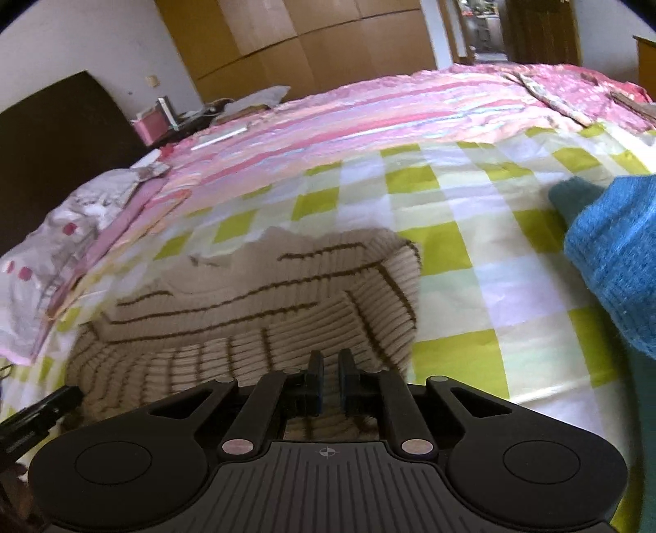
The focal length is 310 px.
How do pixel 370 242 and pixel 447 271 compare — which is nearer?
pixel 447 271

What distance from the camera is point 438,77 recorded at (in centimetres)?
70.2

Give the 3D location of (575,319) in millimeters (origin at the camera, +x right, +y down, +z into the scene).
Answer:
(165, 24, 156)

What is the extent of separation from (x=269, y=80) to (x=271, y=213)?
6.468 ft

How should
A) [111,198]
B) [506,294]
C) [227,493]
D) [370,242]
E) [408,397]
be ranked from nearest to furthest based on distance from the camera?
[227,493], [408,397], [506,294], [370,242], [111,198]

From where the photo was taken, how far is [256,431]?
0.199 feet

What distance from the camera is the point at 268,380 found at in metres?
0.088

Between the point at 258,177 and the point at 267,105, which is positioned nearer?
the point at 258,177

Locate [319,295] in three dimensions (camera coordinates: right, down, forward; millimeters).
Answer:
(-8, 9, 232)

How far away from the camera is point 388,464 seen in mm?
51

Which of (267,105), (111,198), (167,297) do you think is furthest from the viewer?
(267,105)

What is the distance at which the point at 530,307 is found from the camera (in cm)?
17.6

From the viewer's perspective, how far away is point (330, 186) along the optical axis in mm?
371

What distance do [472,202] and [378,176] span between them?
0.423 ft

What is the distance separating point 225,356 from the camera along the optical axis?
0.658 ft

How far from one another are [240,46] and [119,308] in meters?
2.120

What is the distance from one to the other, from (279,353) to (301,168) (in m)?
0.352

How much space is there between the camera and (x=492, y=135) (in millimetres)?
370

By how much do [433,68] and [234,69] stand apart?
139.6 centimetres

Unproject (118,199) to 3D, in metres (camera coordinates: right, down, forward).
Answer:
(-0.553, -0.221, 0.644)

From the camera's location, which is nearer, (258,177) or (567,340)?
(567,340)

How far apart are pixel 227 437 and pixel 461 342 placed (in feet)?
0.533

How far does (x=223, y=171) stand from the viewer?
2.063 feet
